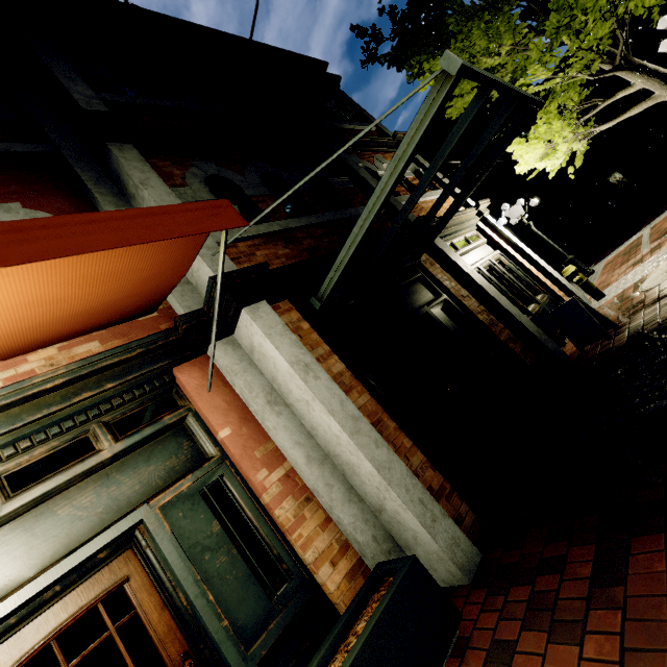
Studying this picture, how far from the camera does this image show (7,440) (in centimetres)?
249

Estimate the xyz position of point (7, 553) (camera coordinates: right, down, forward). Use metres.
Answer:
(-2.24, 1.51, 2.29)

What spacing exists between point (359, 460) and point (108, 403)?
229cm

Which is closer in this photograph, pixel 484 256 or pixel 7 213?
pixel 7 213

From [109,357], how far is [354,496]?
257cm

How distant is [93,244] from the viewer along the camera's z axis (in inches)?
57.7

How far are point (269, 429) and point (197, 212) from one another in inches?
85.1

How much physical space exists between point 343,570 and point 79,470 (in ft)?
7.64

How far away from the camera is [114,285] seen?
7.54 ft

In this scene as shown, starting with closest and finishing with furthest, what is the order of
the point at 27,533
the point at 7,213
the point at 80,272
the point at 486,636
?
the point at 80,272 < the point at 486,636 < the point at 27,533 < the point at 7,213

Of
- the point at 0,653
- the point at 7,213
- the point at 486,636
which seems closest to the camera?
the point at 486,636

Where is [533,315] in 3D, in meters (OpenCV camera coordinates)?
(3.90, -0.36, 6.51)

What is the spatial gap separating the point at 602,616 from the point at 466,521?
1.51m

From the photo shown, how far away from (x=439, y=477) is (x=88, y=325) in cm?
356

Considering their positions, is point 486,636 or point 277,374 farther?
point 277,374

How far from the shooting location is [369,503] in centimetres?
315

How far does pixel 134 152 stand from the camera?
4.15 metres

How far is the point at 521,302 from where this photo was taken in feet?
23.0

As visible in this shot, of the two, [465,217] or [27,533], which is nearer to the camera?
[27,533]

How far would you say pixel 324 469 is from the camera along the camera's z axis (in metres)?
3.19

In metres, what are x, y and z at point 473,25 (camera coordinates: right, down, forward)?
(2.55, -5.60, 6.07)

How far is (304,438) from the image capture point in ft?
10.8

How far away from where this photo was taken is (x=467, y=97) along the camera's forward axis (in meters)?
7.70
